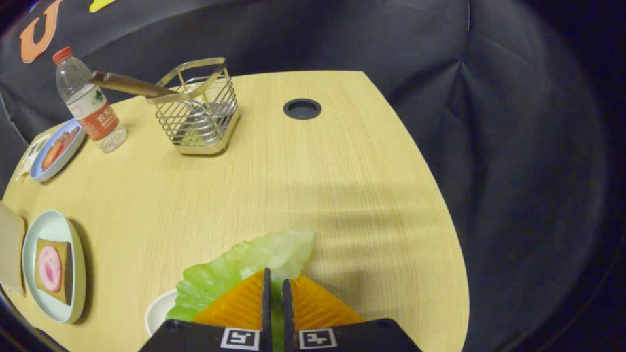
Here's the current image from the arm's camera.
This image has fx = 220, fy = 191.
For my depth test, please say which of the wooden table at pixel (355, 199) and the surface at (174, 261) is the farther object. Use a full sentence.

Out of the wooden table at pixel (355, 199) and the surface at (174, 261), the one further from the camera is the wooden table at pixel (355, 199).

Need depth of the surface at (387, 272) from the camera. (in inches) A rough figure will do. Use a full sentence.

Seen from the camera, the surface at (387, 272) lies at a depth of 7 in.

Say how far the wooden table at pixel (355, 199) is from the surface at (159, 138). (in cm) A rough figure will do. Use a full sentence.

Taking depth into account, the wooden table at pixel (355, 199) and the surface at (159, 138) are 29 cm apart.

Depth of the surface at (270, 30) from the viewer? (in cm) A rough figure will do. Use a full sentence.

The depth of the surface at (270, 30) is 42 cm.

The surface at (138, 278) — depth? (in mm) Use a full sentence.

The distance from the camera to the surface at (138, 278) is 137 mm.

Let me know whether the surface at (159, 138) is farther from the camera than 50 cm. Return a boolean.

False

